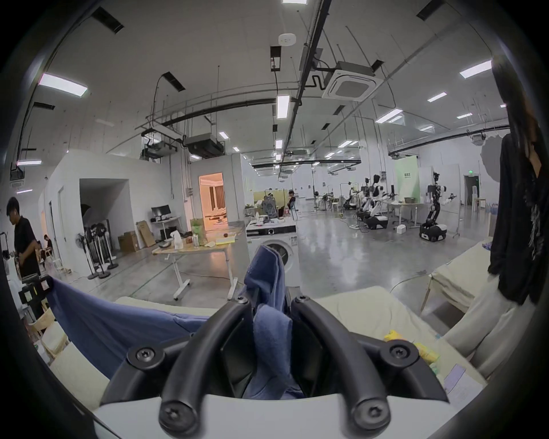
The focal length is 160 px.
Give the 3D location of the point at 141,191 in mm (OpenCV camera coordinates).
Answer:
(-4563, -977, 4284)

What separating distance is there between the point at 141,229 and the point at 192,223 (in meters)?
4.173

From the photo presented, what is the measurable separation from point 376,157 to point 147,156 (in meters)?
9.236

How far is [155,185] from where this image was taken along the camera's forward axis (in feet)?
16.444

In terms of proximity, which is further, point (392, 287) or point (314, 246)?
point (314, 246)

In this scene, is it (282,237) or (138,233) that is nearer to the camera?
(282,237)

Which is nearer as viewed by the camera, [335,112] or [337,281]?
[337,281]

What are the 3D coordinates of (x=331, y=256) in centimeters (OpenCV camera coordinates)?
(105.6, 69.0, 287.0)

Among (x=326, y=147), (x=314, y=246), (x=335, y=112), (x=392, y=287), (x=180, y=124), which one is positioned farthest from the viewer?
(x=326, y=147)

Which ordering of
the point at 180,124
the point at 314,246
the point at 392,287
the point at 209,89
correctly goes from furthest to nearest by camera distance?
the point at 180,124 → the point at 209,89 → the point at 314,246 → the point at 392,287

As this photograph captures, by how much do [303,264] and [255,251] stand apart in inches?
46.22

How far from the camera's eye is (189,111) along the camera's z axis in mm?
5123

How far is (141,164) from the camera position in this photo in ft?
13.793

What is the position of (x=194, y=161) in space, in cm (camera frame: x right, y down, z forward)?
(-360.1, -264.1, 646.3)

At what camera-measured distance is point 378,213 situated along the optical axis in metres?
4.351

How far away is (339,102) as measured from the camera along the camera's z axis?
18.992 feet

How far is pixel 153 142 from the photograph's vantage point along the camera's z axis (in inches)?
167.18

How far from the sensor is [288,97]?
300.1cm

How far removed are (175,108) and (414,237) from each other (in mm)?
8933

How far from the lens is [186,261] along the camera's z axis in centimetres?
319.4

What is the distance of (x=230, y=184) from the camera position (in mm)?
6498

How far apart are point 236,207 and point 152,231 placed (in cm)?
347.3

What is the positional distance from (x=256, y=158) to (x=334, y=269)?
7377 millimetres
